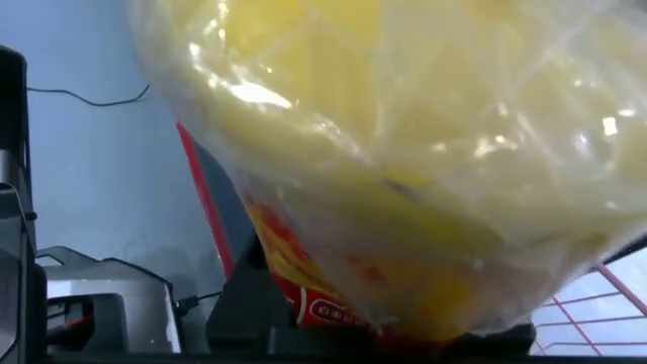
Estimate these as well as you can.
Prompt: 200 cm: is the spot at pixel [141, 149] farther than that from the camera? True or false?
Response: false

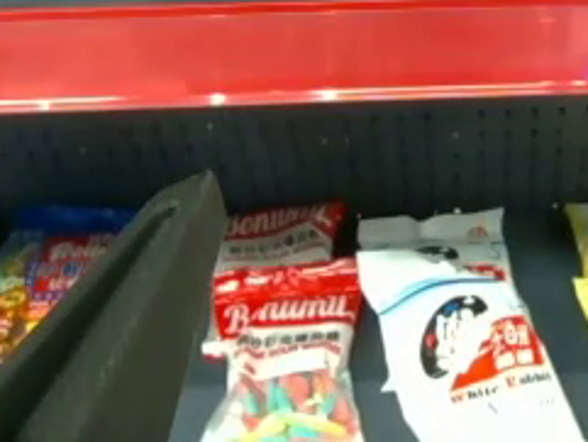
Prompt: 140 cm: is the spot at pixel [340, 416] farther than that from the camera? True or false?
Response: false

